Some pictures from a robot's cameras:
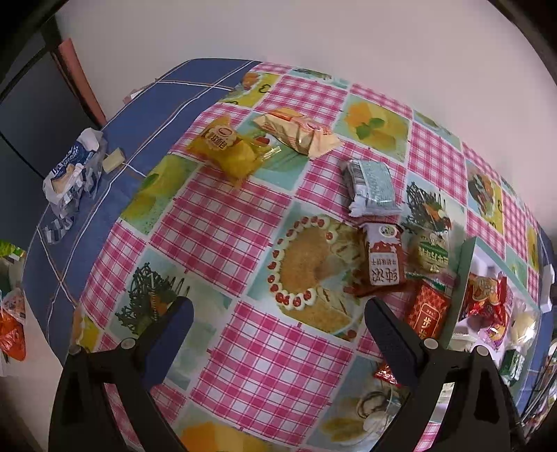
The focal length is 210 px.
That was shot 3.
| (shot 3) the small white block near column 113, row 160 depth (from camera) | 25.1 cm |
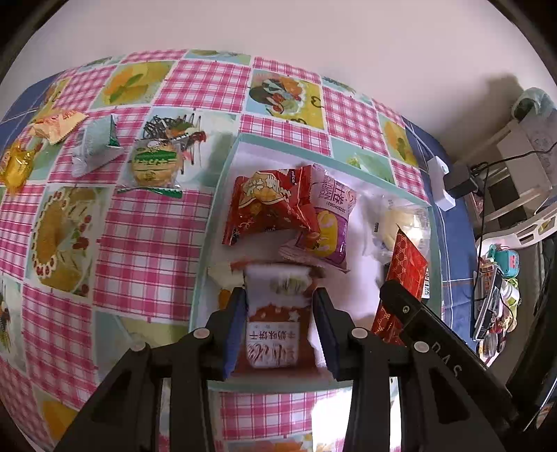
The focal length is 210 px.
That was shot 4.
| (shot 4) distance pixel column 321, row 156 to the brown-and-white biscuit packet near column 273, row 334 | 18.8 cm |
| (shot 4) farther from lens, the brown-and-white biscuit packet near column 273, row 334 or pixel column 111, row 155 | Pixel column 111, row 155 |
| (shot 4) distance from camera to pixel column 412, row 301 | 11.8 cm |
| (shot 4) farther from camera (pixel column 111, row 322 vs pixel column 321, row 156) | Pixel column 321, row 156 |
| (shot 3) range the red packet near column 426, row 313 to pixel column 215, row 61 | 64.4 cm |
